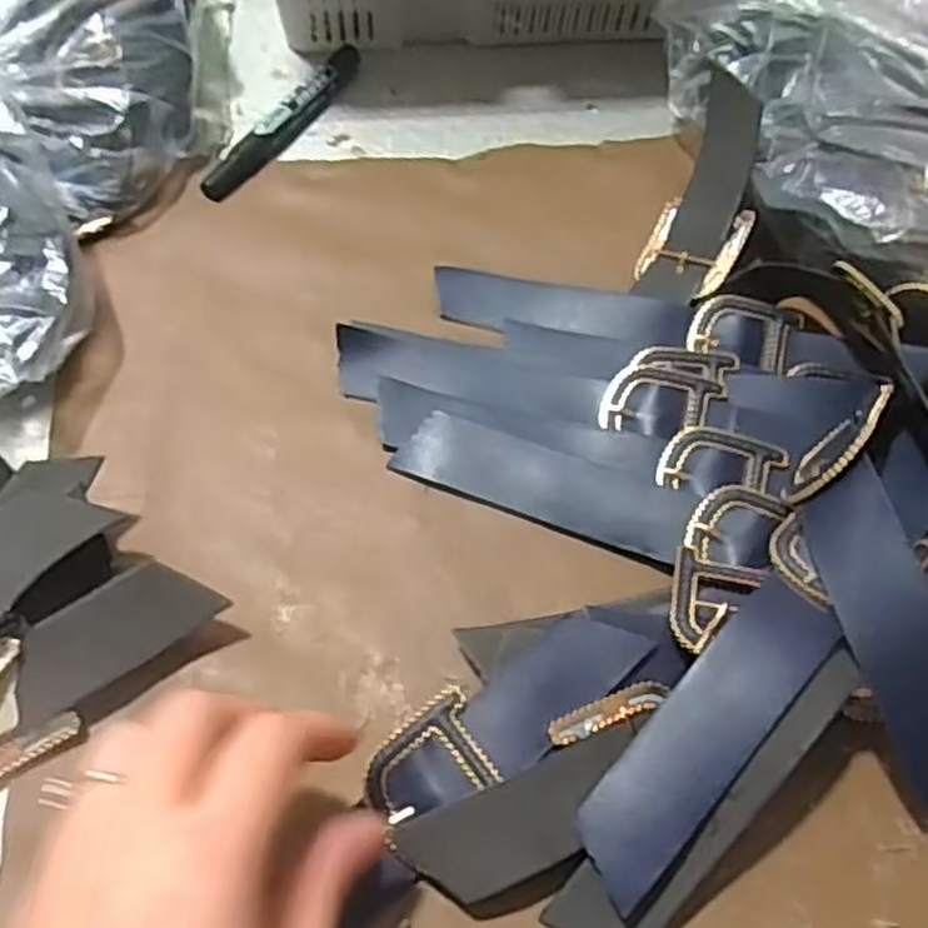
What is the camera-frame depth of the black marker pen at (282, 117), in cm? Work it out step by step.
Edge pixels: (205, 197), (359, 53)
True span across the view ~ 11.3 cm
Apparent span = sqrt((359 - 205)**2 + (197 - 53)**2) = 211 px
Focal length ~ 880 px
Distance = focal length * true span / apparent span = 880 * 11.3 / 211 = 47.1 cm
